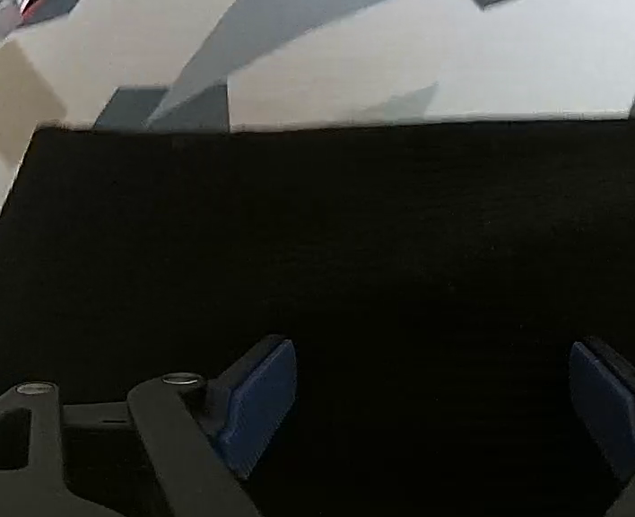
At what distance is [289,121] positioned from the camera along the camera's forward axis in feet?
0.833

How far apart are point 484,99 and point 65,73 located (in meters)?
0.196

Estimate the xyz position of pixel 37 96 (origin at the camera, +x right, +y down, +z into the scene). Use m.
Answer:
(-0.134, -0.072, 0.291)

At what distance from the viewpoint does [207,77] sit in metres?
0.282

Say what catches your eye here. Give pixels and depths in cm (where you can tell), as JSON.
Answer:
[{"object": "white table", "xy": [396, 10], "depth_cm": 29.4}, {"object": "black knit garment", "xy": [517, 243]}]

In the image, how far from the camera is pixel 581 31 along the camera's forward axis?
0.271 m

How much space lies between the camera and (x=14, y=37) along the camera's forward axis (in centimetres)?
32.6

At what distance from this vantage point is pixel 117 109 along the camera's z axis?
10.94 inches

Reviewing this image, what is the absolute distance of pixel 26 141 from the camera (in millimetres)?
271

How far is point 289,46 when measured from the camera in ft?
0.940

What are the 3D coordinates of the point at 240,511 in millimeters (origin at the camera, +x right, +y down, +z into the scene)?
(-9, 28, 72)

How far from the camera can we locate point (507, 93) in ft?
0.818
